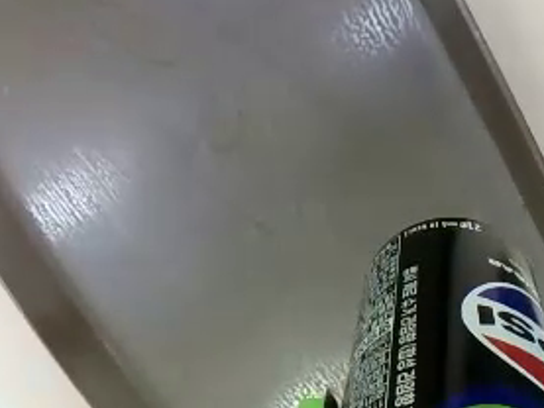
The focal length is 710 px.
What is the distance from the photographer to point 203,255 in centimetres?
37.7

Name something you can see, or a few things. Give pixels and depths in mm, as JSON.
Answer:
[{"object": "green-banded can", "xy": [450, 324], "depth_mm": 149}]

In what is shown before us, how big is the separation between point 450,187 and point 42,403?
30.5 cm

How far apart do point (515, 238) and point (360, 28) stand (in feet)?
0.415

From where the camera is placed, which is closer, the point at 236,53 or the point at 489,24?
the point at 489,24

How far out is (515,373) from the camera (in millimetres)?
130

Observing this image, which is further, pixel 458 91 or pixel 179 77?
pixel 179 77

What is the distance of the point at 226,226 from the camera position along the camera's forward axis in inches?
14.46

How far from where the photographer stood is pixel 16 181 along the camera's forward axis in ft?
1.275

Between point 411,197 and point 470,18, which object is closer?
point 470,18

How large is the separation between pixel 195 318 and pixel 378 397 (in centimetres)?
26.5

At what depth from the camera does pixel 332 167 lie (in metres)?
0.342

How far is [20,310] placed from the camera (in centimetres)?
39.4

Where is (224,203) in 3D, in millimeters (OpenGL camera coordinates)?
(-24, 1, -362)

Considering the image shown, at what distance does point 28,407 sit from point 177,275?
0.561 ft

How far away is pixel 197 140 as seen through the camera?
0.353 metres

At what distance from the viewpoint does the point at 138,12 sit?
336mm

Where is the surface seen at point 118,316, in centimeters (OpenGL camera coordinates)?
(-9.0, -6.4, -40.5)
